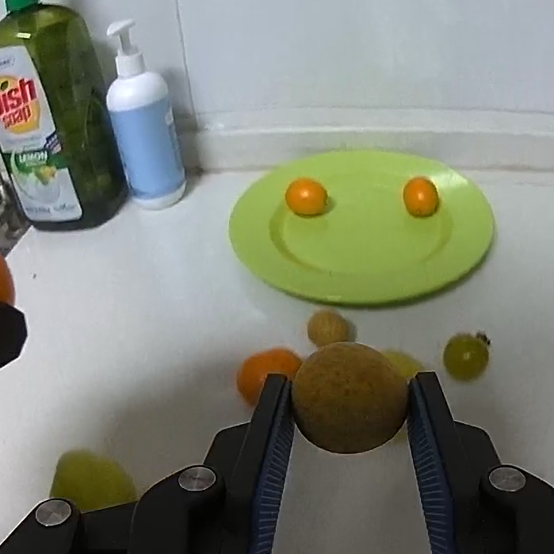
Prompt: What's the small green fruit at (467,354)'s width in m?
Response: Approximately 0.030 m

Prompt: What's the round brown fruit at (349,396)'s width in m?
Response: Approximately 0.026 m

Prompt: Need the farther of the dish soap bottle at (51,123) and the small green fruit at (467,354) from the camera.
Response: The dish soap bottle

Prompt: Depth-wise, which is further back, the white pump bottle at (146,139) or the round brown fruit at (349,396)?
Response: The white pump bottle

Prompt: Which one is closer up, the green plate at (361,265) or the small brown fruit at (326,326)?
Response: The small brown fruit

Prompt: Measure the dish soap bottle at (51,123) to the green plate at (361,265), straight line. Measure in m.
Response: Approximately 0.302 m

